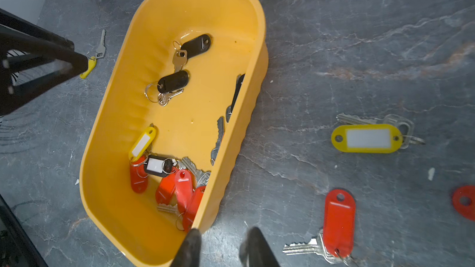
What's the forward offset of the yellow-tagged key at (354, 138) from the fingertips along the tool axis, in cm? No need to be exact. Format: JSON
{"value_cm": 8}
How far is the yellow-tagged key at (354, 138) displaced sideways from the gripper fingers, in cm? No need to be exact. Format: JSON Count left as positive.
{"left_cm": -11}
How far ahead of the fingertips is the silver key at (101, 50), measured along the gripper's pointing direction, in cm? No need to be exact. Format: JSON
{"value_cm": 31}
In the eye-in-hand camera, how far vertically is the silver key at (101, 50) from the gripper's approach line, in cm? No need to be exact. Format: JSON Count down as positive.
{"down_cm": -3}
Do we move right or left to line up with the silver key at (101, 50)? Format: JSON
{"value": "left"}
